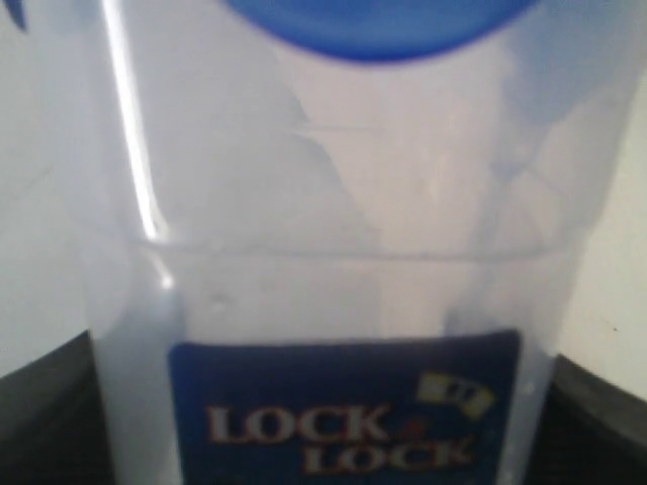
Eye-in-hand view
1. is the spot at pixel (596,359) closer than 20 inches to the camera
Yes or no?
yes
2. Okay, how far behind the spot at pixel (623,370) does the spot at pixel (30,161) sit? [inches]
3.5
3. Which is nearest the camera out of the spot at pixel (40,247) and the spot at pixel (641,170)?
spot at pixel (641,170)
4. How far does the spot at pixel (641,170) sit from the spot at pixel (623,370)? [inches]
5.4
5. Has the spot at pixel (621,214) got more than 5 inches of space between it and the camera? Yes or no?
yes
6. Is the separation between the spot at pixel (50,188) and the camera under 11 inches? Yes or no?
no
